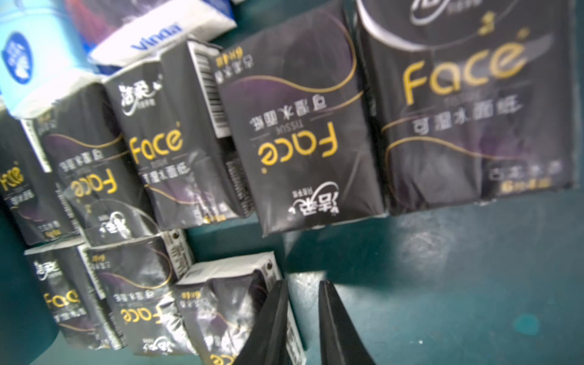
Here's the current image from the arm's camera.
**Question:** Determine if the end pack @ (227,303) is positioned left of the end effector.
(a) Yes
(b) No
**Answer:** a

